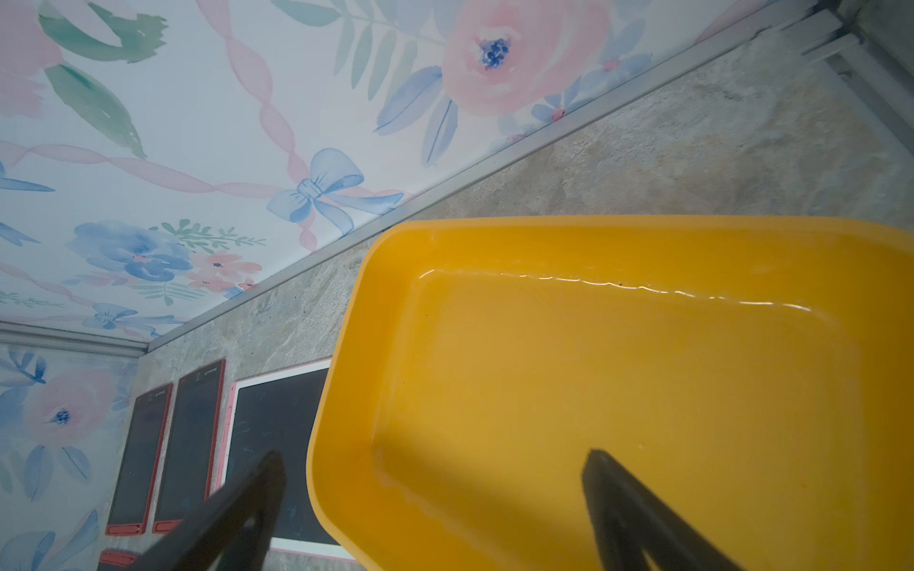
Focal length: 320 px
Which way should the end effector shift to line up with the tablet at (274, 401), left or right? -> left
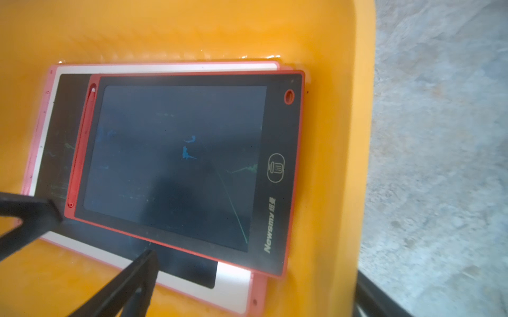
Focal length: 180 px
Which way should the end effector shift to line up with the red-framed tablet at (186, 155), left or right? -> left
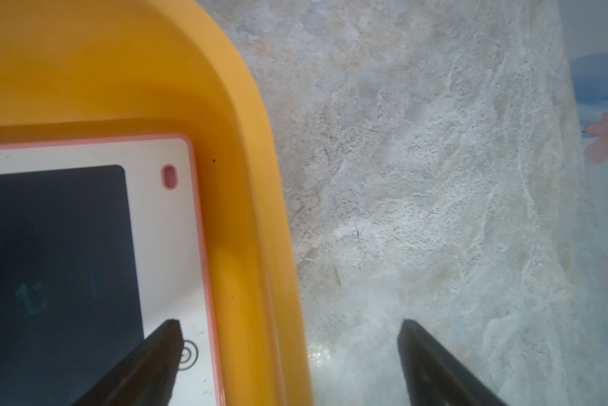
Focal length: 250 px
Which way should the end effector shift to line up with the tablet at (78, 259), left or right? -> left
